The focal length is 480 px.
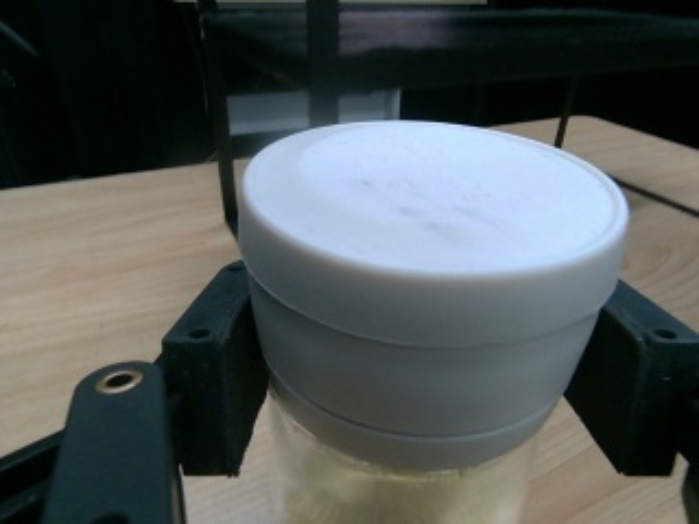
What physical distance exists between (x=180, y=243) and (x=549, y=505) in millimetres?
262

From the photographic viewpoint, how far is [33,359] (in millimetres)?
225

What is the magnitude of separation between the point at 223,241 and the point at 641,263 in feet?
0.904

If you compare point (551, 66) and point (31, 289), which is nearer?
point (551, 66)

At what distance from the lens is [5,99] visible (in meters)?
1.209

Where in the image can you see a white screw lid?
(433,249)

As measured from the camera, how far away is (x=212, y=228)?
34.2cm

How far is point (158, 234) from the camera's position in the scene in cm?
33.3

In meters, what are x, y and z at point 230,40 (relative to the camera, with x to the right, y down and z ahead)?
(-0.057, -0.107, 0.229)

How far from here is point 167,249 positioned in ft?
1.030

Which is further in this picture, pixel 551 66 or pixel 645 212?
pixel 645 212

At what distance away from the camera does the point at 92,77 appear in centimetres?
187.3

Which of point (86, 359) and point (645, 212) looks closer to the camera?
point (86, 359)

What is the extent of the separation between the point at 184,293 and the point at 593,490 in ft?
0.719

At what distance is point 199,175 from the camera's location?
43.2 centimetres

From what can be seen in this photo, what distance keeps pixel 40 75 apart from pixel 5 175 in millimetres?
784

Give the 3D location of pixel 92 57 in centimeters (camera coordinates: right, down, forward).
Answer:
(-99.2, -79.1, 184.7)

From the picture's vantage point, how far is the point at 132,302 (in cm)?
26.5
